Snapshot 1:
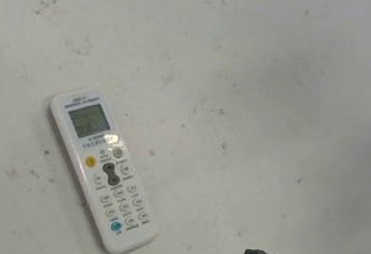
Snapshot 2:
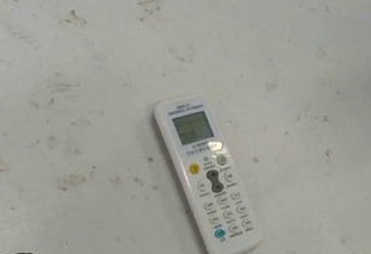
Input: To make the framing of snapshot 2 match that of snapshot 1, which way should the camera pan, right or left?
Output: right
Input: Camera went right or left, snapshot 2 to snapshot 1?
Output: right
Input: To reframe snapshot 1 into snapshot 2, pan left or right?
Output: left
